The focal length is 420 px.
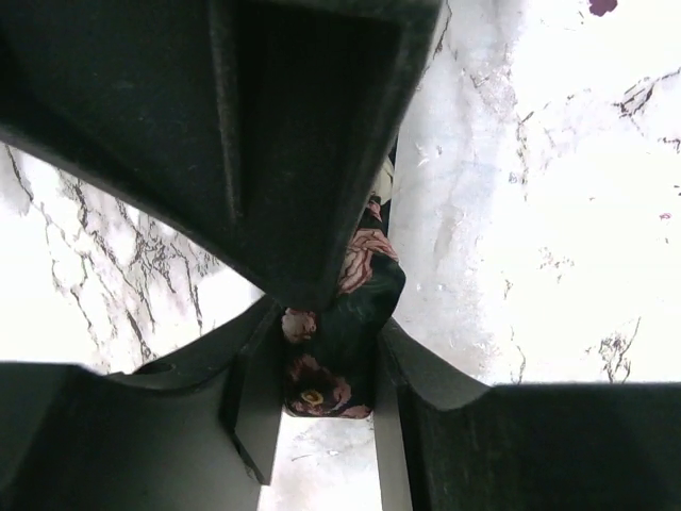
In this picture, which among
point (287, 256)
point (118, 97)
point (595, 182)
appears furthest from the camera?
point (595, 182)

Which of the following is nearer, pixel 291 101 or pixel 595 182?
pixel 291 101

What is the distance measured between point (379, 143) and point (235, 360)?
4.9cm

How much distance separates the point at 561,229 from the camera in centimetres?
15.0

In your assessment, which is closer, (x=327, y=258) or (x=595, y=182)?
(x=327, y=258)

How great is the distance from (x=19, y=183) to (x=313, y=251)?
13.6 centimetres

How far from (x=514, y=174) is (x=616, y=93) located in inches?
1.64

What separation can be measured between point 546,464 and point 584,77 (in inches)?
5.79

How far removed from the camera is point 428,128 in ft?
0.474

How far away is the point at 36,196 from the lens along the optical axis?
0.156 metres

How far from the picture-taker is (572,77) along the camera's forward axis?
139 millimetres

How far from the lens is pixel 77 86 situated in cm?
6.1

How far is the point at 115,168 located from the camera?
0.070m

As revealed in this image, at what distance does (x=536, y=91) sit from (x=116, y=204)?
6.13 inches

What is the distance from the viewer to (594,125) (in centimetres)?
14.2

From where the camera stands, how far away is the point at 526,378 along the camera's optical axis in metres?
0.164

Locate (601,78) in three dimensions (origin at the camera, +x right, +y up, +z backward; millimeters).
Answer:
(87, 61, -138)

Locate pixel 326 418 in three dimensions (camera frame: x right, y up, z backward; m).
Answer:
(-0.007, -0.066, -0.172)

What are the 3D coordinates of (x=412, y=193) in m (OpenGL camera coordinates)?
(0.025, 0.024, -0.150)

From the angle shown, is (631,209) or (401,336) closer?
(401,336)

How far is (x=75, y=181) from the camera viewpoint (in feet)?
0.505

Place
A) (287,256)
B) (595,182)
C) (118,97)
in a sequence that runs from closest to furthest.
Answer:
1. (118,97)
2. (287,256)
3. (595,182)

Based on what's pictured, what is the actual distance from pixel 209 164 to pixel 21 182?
0.423 feet
